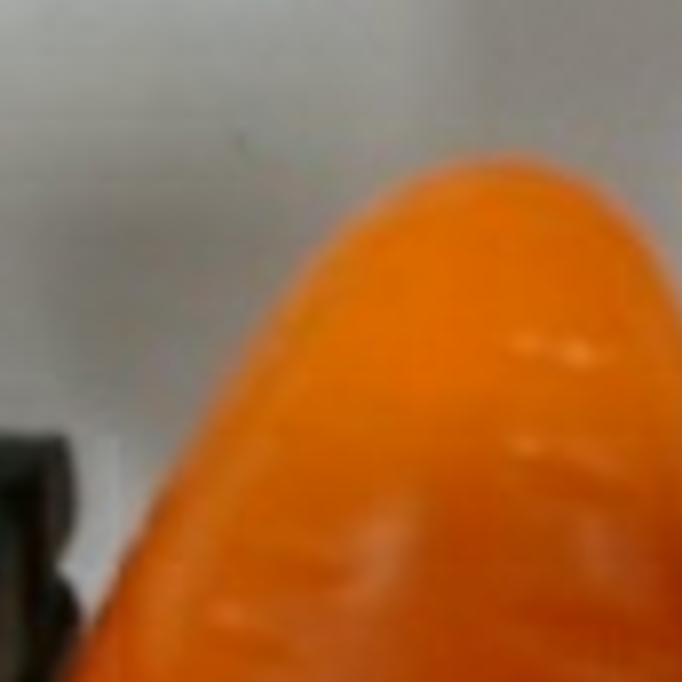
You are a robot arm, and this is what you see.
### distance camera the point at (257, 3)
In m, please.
0.188 metres

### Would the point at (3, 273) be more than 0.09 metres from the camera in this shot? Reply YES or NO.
YES

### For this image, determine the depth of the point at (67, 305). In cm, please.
19.5 centimetres

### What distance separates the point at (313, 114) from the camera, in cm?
19.0 centimetres

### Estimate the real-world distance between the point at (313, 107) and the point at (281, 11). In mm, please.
15 millimetres

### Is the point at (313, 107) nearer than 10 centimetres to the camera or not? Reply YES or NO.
NO

